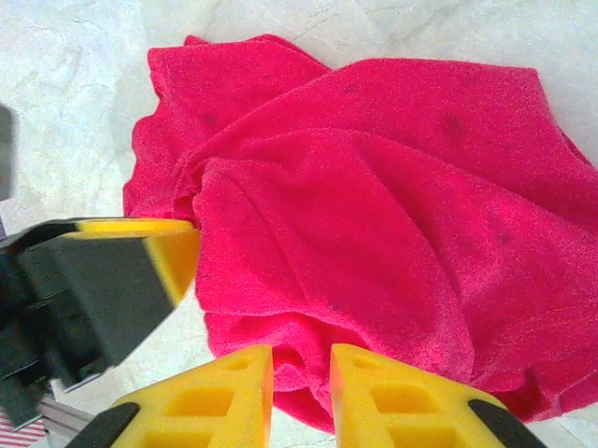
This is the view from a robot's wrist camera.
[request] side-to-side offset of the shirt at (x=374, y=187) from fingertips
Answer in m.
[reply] 0.034m to the right
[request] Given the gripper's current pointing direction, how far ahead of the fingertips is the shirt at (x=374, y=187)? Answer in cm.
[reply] 8.9cm
